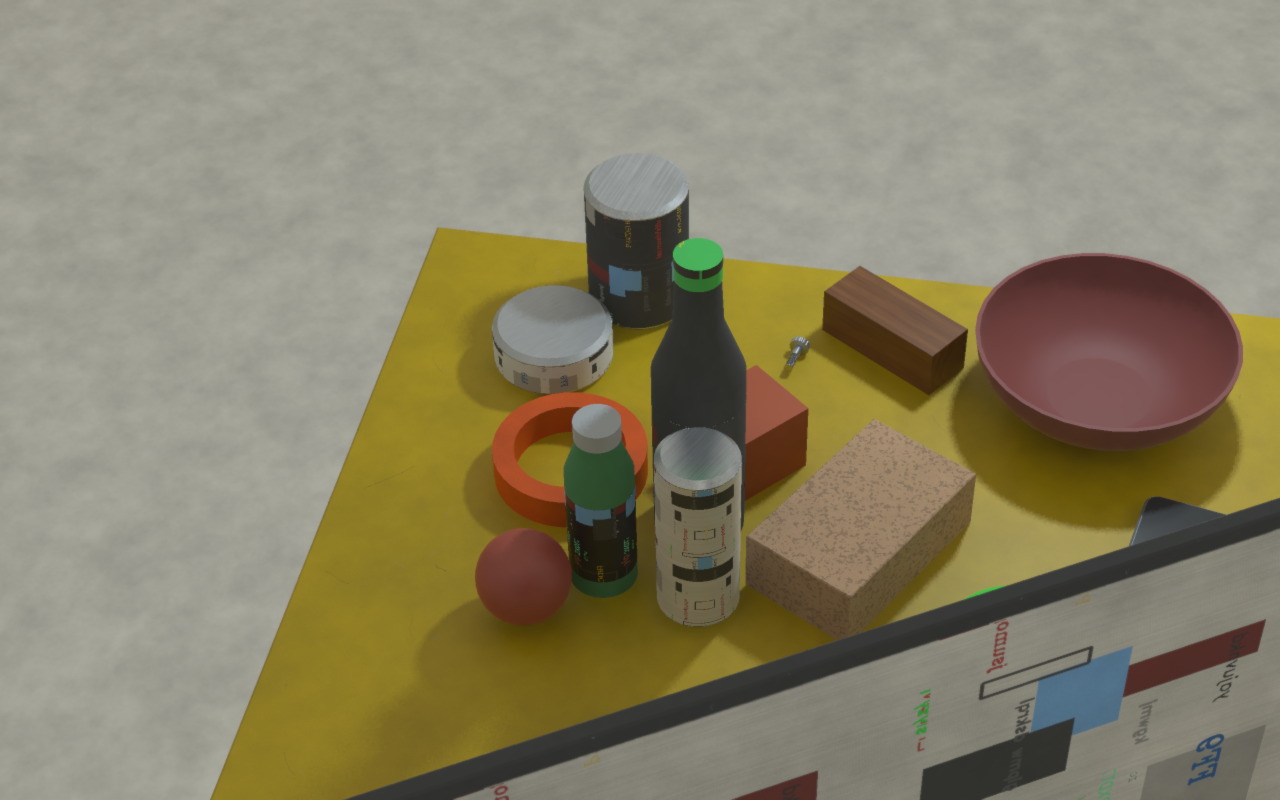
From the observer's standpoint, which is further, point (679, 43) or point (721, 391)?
point (679, 43)

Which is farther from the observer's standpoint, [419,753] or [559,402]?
[559,402]

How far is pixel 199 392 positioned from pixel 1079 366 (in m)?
1.538

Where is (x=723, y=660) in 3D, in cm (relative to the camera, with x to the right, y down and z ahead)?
(5.2, 16.4, 142.4)

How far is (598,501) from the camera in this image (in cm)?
140.1

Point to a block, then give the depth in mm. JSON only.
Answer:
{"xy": [894, 330], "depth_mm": 1585}

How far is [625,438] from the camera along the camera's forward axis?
5.031ft

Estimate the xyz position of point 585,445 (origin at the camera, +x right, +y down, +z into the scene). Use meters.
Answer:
(-0.033, 0.028, 1.379)

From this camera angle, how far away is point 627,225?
1.575 metres

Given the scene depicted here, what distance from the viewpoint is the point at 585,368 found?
5.209 feet

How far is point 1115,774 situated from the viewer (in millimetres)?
941

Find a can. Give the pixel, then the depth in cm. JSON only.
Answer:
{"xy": [697, 526], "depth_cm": 137.3}

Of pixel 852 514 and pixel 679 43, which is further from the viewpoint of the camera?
pixel 679 43

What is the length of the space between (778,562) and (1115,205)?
1.806 metres

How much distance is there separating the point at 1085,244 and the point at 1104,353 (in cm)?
146.9

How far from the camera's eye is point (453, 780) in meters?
0.778

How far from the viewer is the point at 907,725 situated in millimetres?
858

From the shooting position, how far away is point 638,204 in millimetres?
1577

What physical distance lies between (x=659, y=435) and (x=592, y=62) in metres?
2.006
